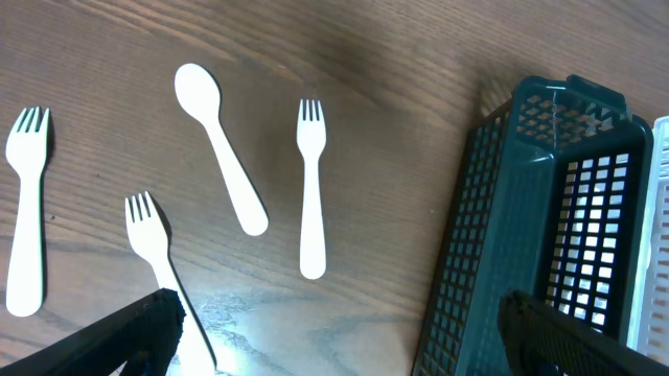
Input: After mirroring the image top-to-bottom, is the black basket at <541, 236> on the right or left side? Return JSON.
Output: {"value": "right"}
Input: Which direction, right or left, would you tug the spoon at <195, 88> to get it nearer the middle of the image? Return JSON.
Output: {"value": "right"}
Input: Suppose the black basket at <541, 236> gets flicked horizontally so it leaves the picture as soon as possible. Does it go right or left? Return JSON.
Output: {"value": "right"}
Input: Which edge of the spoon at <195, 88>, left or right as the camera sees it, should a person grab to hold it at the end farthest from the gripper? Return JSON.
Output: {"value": "left"}
